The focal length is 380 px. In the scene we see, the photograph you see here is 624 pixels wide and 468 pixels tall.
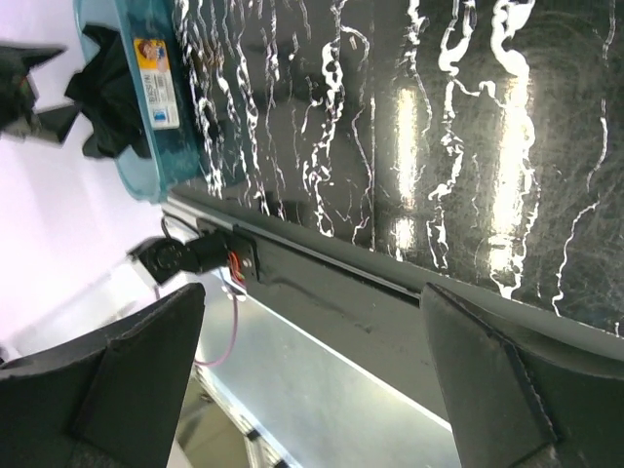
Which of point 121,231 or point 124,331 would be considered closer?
point 124,331

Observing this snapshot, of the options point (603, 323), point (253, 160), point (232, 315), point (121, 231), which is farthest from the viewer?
point (121, 231)

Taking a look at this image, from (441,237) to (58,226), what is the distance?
0.758m

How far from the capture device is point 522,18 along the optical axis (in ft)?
0.776

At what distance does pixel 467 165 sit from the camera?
29.4 centimetres

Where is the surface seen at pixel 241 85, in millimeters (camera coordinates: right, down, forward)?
(-97, -198, 493)

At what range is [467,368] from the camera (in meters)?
0.105

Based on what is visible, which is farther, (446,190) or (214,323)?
(214,323)

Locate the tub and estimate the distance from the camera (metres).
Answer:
(161,146), 0.592 metres

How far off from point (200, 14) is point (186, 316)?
0.524 meters

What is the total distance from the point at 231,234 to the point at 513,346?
582 millimetres

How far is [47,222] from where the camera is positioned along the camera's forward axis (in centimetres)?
74.5

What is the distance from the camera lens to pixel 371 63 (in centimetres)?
33.2

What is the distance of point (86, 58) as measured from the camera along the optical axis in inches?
27.72

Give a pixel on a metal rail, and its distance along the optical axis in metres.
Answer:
(322, 292), 0.493 metres

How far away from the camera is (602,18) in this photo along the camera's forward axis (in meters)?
0.209

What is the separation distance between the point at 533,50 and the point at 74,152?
2.617ft

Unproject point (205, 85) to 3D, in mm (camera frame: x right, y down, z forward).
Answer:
(-165, -227, 565)

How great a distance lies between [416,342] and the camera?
0.390m
